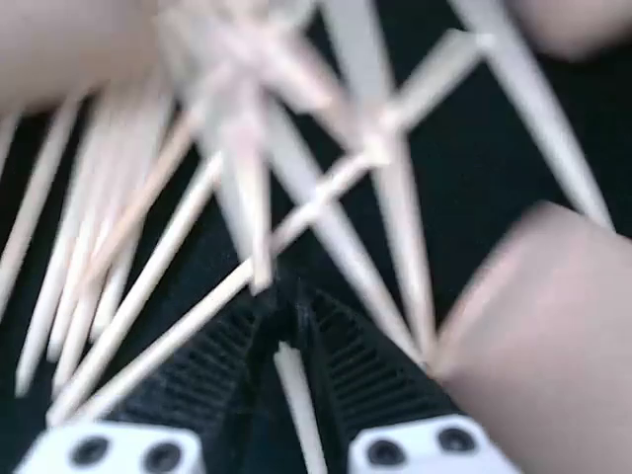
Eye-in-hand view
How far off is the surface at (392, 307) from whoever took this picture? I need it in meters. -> 0.138m
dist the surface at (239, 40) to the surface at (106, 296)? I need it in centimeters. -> 9.2cm
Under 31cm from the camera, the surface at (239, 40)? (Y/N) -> Y
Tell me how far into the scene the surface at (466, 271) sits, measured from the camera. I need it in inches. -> 5.5in
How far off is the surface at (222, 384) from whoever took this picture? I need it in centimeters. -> 9.6cm
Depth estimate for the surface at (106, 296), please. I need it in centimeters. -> 14.1cm
